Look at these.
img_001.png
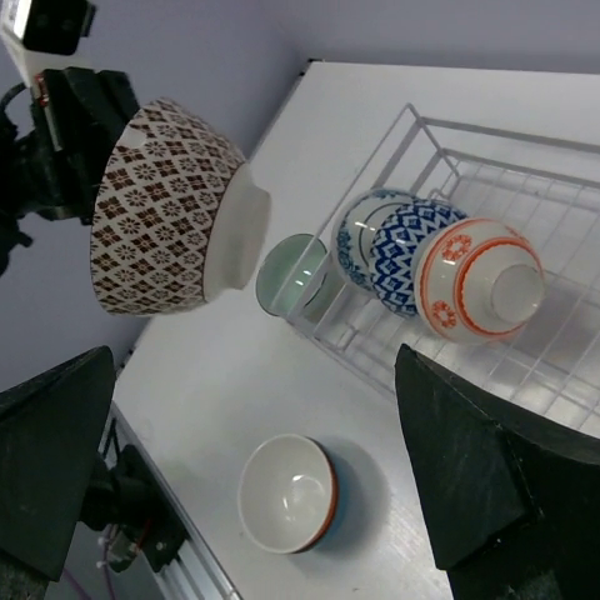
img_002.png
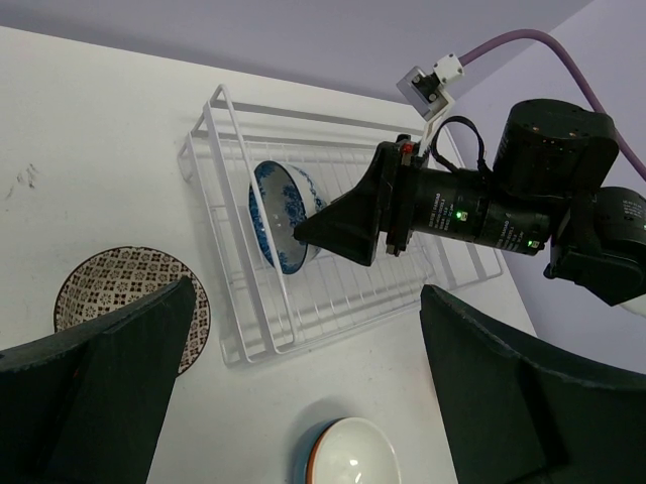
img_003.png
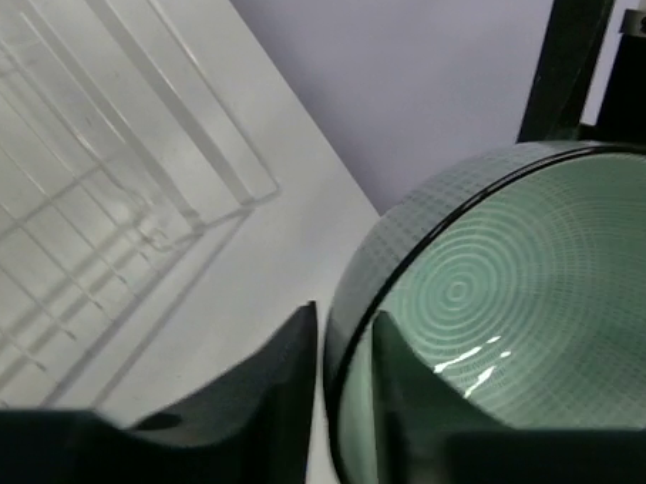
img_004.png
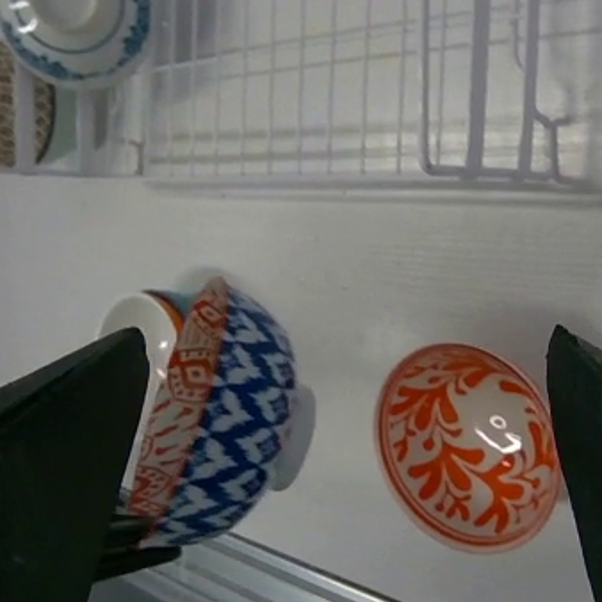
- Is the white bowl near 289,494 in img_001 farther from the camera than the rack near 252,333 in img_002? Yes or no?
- yes
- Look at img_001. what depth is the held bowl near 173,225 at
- 21.3 centimetres
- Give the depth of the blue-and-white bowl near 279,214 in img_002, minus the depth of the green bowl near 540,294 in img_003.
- 23.4 centimetres
